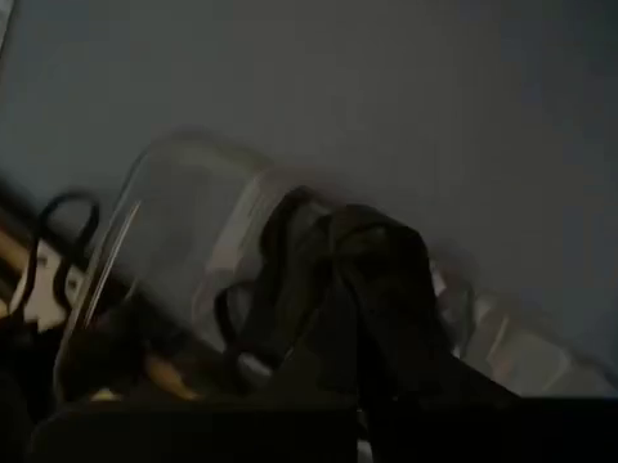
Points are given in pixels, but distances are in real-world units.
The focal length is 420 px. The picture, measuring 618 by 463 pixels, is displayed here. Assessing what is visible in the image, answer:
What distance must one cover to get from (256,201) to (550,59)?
187mm

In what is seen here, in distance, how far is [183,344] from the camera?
0.309 meters

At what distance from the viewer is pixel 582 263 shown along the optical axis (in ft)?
0.749

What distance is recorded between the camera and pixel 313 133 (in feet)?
0.850

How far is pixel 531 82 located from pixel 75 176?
1.023ft

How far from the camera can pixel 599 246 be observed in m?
0.224

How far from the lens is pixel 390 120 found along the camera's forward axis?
245 mm

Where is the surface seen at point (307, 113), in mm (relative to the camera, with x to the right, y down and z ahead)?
(-1, -73, 258)

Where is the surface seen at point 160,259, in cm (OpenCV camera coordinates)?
(-10.9, 2.0, 30.7)

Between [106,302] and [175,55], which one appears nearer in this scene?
[175,55]

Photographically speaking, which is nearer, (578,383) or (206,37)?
(578,383)

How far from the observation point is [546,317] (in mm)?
238

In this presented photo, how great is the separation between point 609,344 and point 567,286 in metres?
0.041

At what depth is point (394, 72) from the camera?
0.786ft

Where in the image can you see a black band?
(277,245)

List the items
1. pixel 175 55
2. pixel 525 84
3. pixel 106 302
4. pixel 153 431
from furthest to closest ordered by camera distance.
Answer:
1. pixel 106 302
2. pixel 175 55
3. pixel 525 84
4. pixel 153 431

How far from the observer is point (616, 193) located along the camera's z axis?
0.715ft

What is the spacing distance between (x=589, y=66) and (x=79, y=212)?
0.346m
